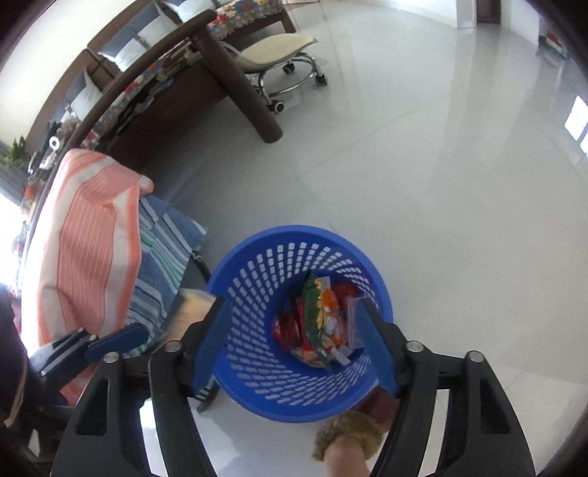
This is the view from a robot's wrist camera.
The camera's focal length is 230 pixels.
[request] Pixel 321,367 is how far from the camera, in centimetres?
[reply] 39.4 centimetres
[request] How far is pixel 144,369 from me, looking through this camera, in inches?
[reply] 2.7 inches
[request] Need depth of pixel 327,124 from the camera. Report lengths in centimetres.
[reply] 65.3 centimetres
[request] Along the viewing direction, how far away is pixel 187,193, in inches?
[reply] 29.7 inches
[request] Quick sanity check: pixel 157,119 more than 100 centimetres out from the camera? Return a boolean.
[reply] false
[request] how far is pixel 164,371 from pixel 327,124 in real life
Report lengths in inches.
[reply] 29.3 inches
